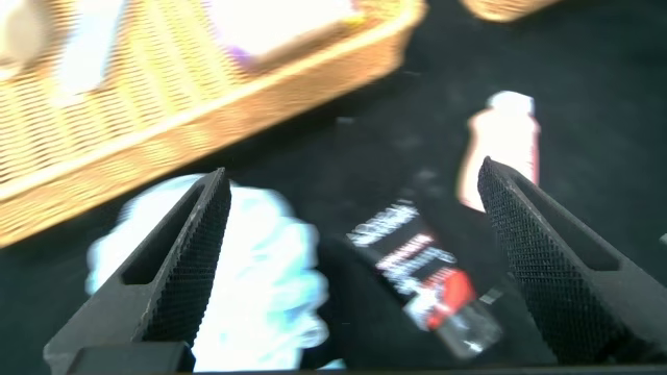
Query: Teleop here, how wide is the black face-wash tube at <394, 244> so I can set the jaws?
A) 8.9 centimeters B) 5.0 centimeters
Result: B
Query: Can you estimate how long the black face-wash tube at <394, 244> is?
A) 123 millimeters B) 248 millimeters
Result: A
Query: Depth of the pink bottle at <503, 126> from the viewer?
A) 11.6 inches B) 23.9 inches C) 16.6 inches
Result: A
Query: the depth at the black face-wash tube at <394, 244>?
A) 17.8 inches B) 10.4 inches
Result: B
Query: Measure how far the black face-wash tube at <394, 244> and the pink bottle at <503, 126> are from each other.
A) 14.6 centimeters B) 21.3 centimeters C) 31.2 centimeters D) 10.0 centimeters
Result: A
